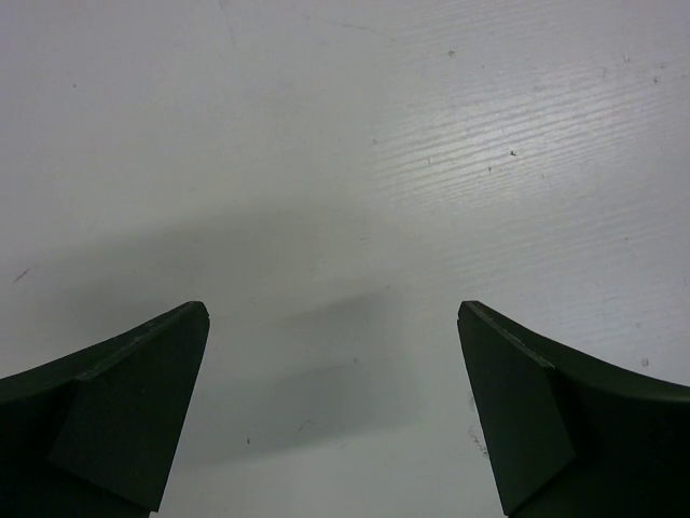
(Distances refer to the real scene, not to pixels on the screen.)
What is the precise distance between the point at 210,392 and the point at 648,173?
9.76 inches

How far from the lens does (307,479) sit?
8.93 inches

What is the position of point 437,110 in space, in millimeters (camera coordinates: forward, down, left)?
(201, -74, -43)

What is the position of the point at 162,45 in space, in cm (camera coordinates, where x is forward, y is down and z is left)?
(19.6, -10.3, 8.7)

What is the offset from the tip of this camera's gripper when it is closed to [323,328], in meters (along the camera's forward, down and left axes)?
(0.066, 0.016, 0.006)

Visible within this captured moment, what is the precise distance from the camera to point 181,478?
0.23m

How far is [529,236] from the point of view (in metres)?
0.21

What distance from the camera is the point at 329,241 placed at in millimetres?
209

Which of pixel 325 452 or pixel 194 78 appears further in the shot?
pixel 325 452

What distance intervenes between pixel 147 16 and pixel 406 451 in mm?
251

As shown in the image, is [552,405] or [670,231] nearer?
[552,405]

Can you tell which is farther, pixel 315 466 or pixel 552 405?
pixel 315 466

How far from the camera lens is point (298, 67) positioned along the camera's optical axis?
0.650ft

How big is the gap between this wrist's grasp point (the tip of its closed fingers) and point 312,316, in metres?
0.07

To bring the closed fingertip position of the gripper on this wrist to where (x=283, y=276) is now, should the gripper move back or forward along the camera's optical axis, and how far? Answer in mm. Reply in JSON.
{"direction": "forward", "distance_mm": 62}

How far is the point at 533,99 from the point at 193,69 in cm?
16.3

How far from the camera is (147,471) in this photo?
0.11 meters

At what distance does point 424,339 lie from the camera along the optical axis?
0.711 ft

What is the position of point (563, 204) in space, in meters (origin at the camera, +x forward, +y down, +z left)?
(0.208, -0.030, -0.107)

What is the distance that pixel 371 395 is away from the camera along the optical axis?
221 millimetres

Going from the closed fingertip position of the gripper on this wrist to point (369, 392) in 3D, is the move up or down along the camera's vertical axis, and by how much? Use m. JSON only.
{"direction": "down", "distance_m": 0.050}

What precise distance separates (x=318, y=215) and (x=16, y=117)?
0.497 feet

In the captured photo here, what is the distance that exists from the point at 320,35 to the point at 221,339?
6.14 inches

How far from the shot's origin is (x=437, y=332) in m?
0.22

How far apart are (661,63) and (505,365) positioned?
18.8cm
